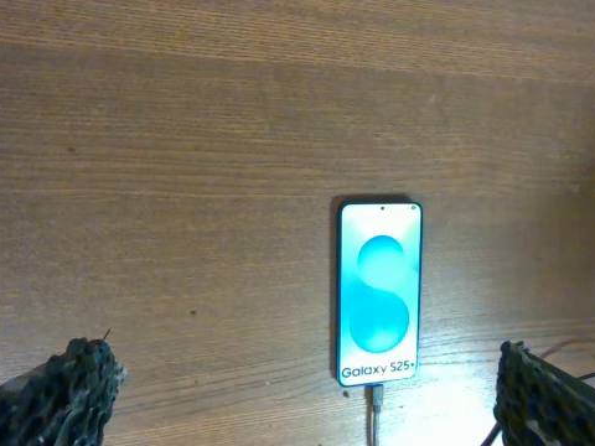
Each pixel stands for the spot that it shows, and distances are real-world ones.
The Euclidean distance from the spot at (x=420, y=92) to the spot at (x=317, y=408) measures 11.3 in.
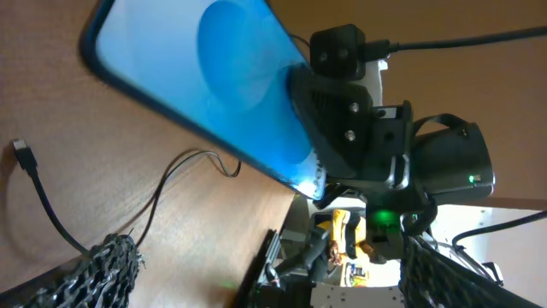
The Euclidean distance from the spot at (x=178, y=73) to the spot at (x=187, y=169) measures 14.6 in.
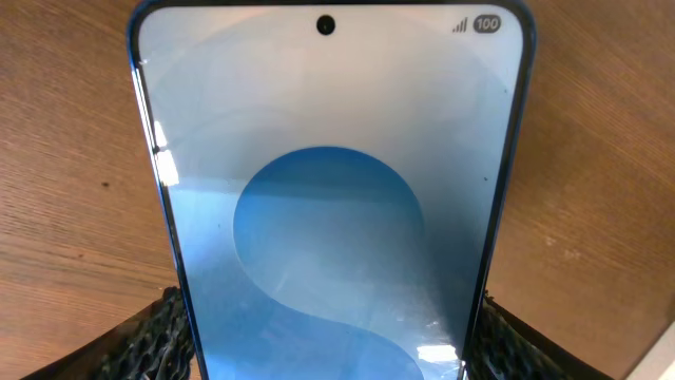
The Euclidean distance from the spot at (x=510, y=33) to the spot at (x=605, y=299) measures 17.7 in.
